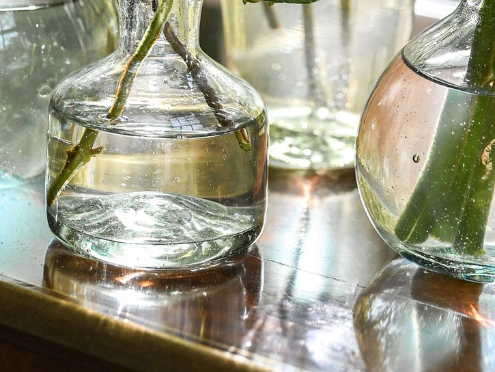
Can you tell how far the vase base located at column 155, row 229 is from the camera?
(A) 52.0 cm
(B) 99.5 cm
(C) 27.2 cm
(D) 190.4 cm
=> (A) 52.0 cm
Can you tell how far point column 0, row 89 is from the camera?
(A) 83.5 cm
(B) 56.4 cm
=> (B) 56.4 cm
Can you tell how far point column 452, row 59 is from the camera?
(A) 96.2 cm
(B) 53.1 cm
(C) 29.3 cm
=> (B) 53.1 cm
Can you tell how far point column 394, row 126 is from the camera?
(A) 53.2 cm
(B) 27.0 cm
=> (A) 53.2 cm
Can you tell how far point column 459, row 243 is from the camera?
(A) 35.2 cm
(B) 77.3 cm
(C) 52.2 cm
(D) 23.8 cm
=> (C) 52.2 cm
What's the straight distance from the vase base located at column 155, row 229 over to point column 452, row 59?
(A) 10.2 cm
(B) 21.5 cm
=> (A) 10.2 cm
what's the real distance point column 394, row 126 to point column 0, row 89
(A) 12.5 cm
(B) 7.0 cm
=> (A) 12.5 cm
